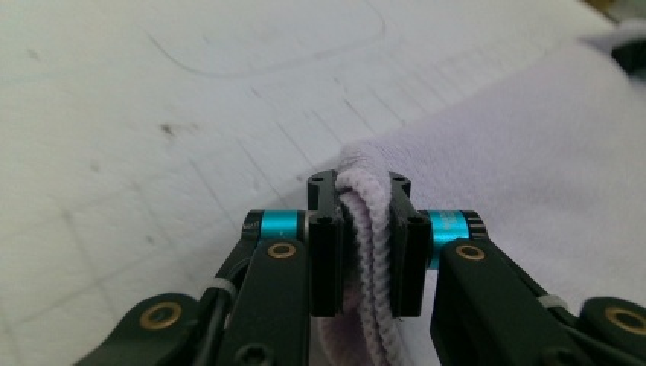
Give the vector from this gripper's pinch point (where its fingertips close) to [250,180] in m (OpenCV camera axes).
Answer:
(-0.036, -0.008, 0.007)

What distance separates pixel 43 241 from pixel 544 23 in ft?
1.297

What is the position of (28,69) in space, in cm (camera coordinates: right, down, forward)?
(-10.6, -4.1, 11.8)

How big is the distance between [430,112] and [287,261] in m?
0.140

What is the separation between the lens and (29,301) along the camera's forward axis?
0.083 meters

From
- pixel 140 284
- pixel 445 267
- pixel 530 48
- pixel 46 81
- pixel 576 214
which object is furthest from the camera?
pixel 530 48

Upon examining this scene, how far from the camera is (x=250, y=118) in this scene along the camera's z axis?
0.137 metres

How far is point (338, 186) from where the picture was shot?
0.094 meters

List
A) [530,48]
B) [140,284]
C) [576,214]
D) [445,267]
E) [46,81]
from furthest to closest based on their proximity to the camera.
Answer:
[530,48] → [576,214] → [46,81] → [140,284] → [445,267]

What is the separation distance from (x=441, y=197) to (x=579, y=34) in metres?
0.322

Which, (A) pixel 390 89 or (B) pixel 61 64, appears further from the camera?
(A) pixel 390 89

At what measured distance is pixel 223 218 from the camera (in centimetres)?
11.0

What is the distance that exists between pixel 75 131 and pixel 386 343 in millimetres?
118

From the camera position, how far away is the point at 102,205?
10.0 centimetres

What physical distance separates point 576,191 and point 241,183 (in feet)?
0.553

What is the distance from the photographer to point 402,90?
0.180 meters

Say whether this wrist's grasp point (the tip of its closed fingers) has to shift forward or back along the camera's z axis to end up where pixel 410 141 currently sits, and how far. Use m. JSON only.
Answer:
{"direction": "forward", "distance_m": 0.034}

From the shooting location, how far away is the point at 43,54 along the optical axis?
0.406 ft

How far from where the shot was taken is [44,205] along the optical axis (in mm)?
95

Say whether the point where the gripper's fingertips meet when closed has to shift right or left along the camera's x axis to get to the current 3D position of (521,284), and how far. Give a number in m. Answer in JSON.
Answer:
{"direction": "right", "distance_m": 0.026}

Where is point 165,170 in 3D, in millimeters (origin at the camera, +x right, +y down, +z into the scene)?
(-54, -4, 113)

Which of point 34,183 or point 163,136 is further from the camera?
point 163,136

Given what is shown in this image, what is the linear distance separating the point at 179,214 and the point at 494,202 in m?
0.124

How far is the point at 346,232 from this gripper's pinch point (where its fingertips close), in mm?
28

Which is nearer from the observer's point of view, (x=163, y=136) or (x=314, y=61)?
(x=163, y=136)

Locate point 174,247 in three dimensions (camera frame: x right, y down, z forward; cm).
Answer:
(-4.5, 2.0, 10.0)

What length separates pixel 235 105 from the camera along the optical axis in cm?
13.8
